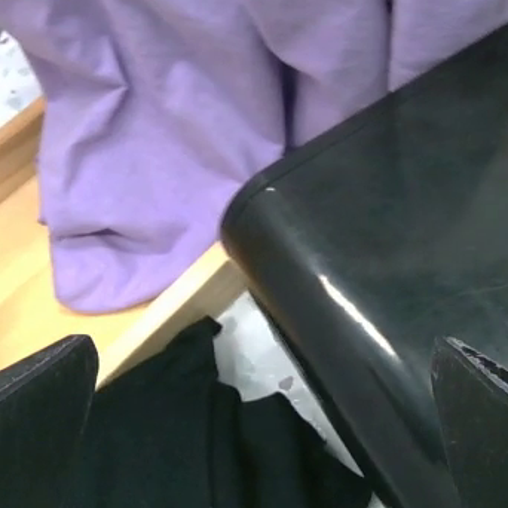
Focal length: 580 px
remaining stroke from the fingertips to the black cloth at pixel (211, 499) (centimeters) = 2.3
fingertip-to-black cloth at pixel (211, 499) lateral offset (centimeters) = 3.4 left
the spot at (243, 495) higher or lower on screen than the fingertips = lower
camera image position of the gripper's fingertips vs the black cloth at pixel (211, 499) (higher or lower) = higher
